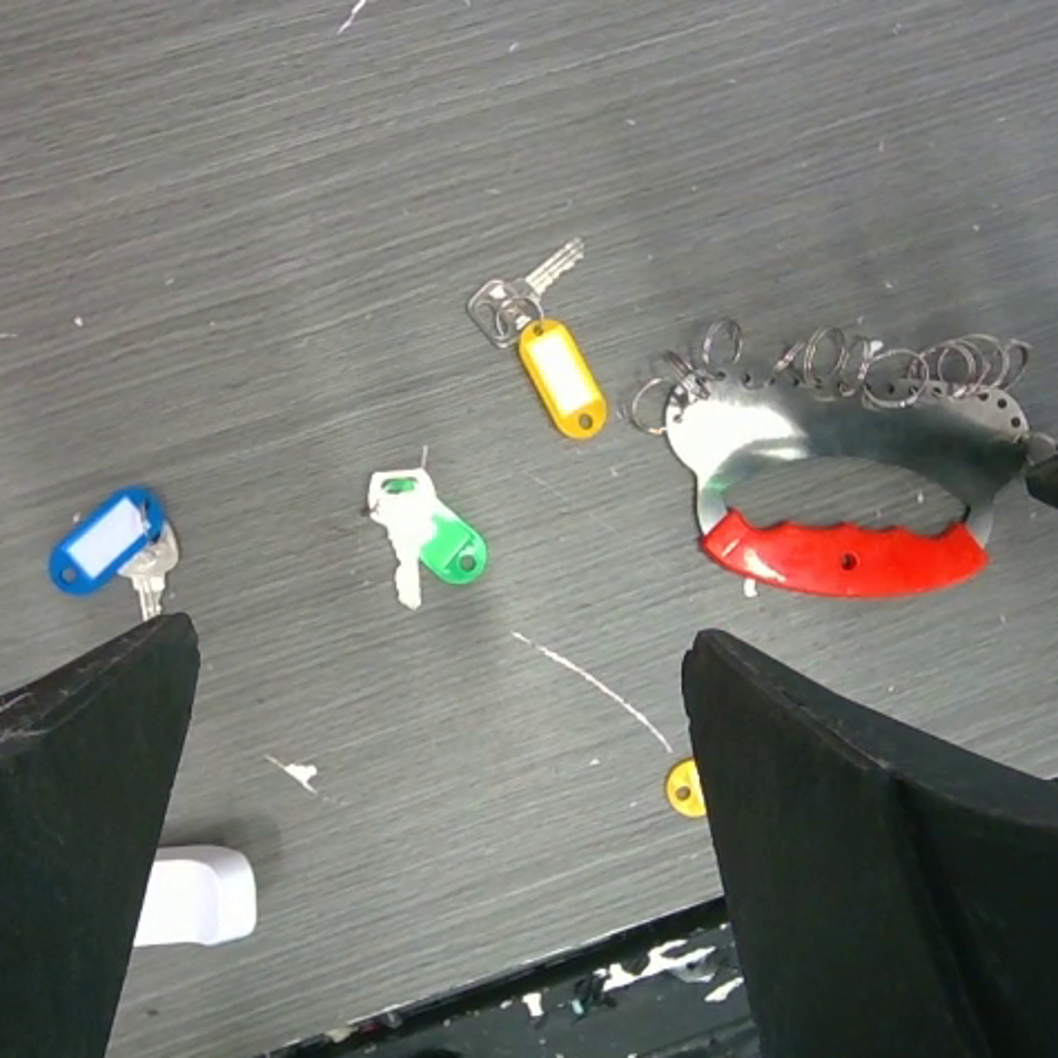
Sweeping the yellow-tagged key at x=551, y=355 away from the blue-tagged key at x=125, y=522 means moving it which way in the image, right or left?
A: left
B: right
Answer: B
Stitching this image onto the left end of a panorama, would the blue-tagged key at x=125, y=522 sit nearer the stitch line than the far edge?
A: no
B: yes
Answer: A
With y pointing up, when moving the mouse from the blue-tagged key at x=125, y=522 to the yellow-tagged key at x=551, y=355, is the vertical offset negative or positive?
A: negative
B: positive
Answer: B
